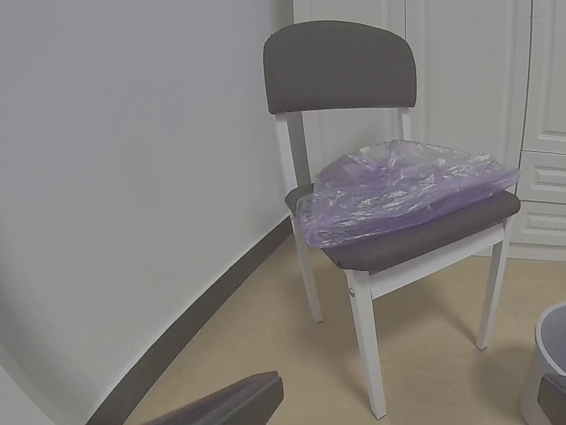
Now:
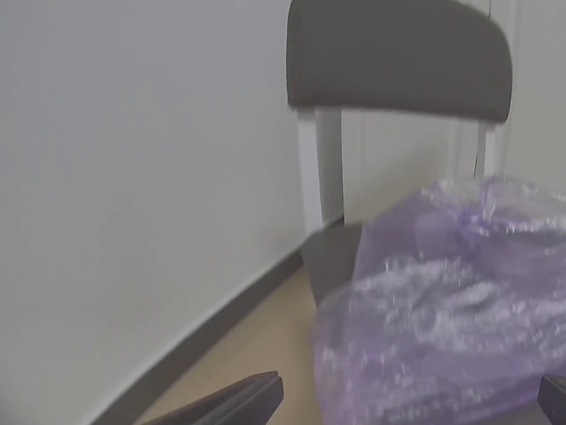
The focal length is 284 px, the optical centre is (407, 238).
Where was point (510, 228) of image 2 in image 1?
[402, 170]
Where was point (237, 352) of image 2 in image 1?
[240, 305]
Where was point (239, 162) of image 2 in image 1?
[226, 157]
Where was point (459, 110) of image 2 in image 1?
[379, 102]
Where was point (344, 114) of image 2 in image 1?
[304, 112]
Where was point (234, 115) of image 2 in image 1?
[219, 121]
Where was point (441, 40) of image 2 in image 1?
[361, 58]
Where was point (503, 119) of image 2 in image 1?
[413, 104]
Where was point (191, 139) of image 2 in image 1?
[190, 142]
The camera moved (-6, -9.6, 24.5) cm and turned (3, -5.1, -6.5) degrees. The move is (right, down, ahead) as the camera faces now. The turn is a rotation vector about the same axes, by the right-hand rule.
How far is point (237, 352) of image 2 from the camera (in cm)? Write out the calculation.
Same point in image 1: (240, 305)
Lens distortion: too large to triangulate
Estimated depth ≈ 67.7 cm
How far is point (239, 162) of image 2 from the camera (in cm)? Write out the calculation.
Same point in image 1: (226, 157)
Lens distortion: too large to triangulate
Estimated depth ≈ 70.6 cm
